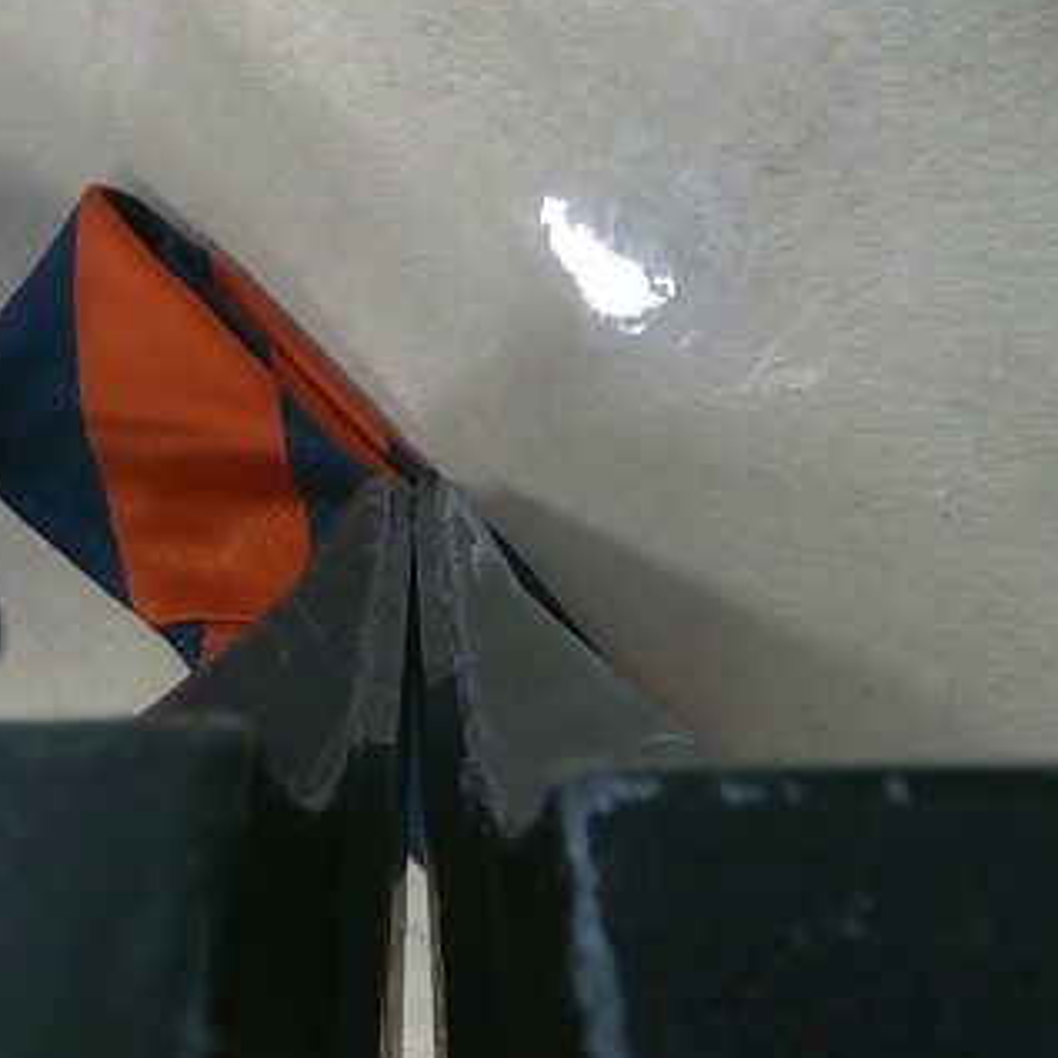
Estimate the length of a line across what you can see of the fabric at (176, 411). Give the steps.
Physical size ≈ 3.9 cm
Edge pixels: (50, 538), (279, 309)
Apparent size = √((279 - 50)² + (538 - 309)²) = 324 px
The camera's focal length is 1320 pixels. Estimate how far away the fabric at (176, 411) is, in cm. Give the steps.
Depth = focal length × physical size / apparent size = 1320 × 3.9 / 324 = 15.9 cm
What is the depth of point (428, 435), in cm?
15.8
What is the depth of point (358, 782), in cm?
7.0
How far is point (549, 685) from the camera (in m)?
0.089
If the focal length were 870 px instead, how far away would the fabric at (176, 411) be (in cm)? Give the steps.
Depth = focal length × physical size / apparent size = 870 × 3.9 / 324 = 10.5 cm
